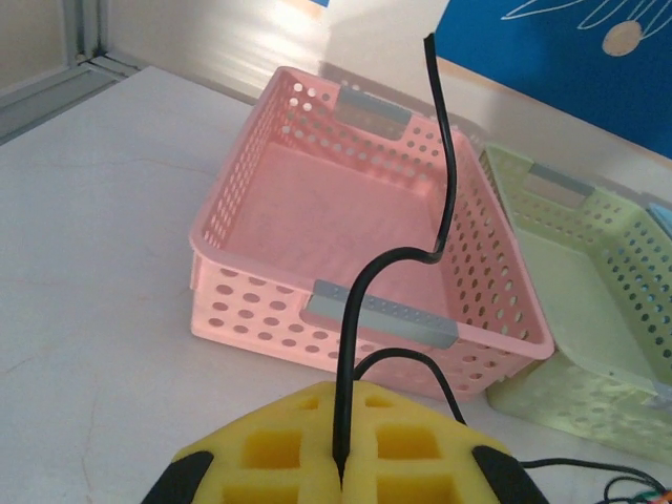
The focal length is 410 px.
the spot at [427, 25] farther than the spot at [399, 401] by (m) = 0.380
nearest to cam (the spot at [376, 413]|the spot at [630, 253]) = spot at [376, 413]
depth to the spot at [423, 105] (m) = 0.515
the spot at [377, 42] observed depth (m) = 0.478
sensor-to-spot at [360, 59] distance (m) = 0.492
